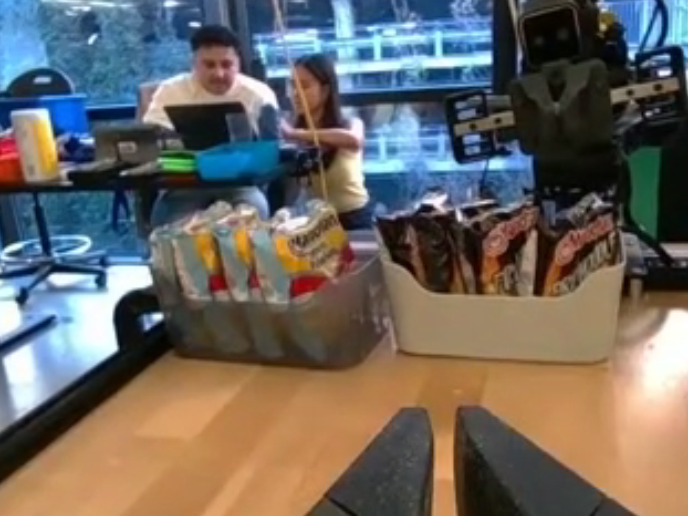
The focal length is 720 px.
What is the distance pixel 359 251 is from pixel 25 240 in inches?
139.33

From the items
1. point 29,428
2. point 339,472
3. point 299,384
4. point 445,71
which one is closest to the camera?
point 339,472

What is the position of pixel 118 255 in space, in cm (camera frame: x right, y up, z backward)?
(-116.4, 0.7, -376.4)

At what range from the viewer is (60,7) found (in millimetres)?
3522

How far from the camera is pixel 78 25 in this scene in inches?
138.94

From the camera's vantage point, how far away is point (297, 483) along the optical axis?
0.436 meters

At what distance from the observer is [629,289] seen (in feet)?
2.339

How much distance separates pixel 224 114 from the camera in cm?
226.6

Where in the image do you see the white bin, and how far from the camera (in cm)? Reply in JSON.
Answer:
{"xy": [509, 320], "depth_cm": 57.2}

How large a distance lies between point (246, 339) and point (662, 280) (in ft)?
1.390

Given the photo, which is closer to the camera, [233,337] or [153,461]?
[153,461]

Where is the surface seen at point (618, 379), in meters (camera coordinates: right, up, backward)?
(0.209, -0.093, -0.533)

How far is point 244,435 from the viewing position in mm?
497

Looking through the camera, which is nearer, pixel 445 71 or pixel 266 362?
pixel 266 362

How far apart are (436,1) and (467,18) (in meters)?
0.154

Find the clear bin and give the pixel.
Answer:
[266, 324]

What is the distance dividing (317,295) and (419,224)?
10.0cm

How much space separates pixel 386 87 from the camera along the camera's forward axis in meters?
3.283

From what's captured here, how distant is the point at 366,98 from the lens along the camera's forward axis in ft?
10.850
